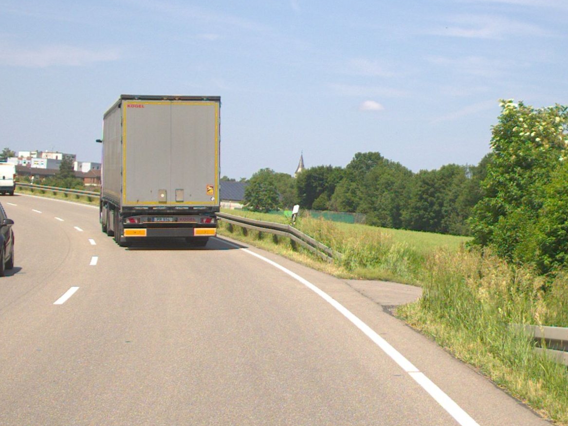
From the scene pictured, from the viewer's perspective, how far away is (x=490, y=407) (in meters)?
12.1

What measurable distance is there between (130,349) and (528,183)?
1993 cm

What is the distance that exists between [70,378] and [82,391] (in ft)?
3.77

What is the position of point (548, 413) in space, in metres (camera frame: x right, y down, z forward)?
(1.90, 1.43, 11.95)

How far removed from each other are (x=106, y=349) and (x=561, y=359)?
217 inches

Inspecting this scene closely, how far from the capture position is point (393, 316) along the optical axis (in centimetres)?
2069

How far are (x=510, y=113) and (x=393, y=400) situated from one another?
23979 mm

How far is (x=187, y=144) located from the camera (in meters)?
42.1

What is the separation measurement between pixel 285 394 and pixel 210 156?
29573mm

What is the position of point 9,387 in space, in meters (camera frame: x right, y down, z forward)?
(-2.19, 1.38, 13.36)

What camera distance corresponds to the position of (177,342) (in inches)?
681

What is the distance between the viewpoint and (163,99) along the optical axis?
42040mm

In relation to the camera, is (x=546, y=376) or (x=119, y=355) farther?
(x=119, y=355)

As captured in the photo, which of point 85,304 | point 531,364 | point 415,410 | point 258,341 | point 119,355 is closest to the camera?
point 415,410

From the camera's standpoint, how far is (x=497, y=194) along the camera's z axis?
118 feet

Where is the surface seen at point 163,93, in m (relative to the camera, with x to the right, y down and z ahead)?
(-3.03, -2.98, 42.07)

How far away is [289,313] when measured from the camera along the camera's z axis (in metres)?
21.2

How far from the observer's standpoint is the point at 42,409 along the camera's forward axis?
1203 cm

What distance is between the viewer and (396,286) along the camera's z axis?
89.1 feet

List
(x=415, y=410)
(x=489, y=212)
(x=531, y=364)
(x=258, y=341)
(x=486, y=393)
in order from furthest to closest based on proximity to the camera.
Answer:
(x=489, y=212)
(x=258, y=341)
(x=531, y=364)
(x=486, y=393)
(x=415, y=410)

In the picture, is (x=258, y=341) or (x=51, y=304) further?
(x=51, y=304)

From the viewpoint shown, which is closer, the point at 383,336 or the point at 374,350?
the point at 374,350

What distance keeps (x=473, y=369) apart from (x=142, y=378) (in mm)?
2928
